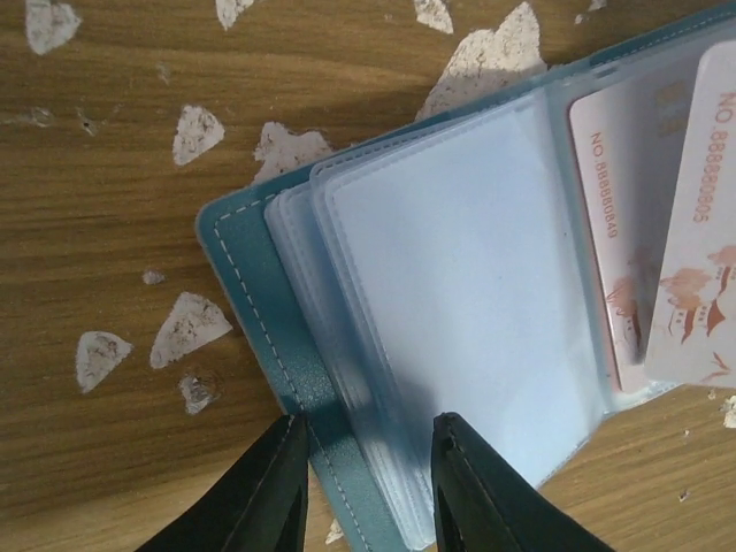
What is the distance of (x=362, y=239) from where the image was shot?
7.9 centimetres

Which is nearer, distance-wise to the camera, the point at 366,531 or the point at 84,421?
the point at 84,421

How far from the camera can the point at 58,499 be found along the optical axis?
0.293 feet

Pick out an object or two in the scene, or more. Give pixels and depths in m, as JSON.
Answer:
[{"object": "credit card", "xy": [702, 207], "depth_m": 0.096}, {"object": "card holder", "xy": [460, 286], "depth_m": 0.091}]

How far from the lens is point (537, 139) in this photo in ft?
0.317

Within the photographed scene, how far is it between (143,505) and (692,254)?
13.3 centimetres

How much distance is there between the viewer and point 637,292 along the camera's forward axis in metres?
0.115

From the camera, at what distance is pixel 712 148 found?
0.091m

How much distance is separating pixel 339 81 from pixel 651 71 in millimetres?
73

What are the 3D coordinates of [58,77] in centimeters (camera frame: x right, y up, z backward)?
(-5.2, 3.4, -7.6)

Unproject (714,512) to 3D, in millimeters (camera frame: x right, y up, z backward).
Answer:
(143, -95, -183)

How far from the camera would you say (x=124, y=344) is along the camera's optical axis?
0.088 meters

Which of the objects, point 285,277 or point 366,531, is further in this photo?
point 366,531

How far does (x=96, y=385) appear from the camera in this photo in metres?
0.088

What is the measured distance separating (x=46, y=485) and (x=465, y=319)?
0.090 metres

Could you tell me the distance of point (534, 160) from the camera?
0.097 meters

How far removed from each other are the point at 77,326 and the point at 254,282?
0.034 metres
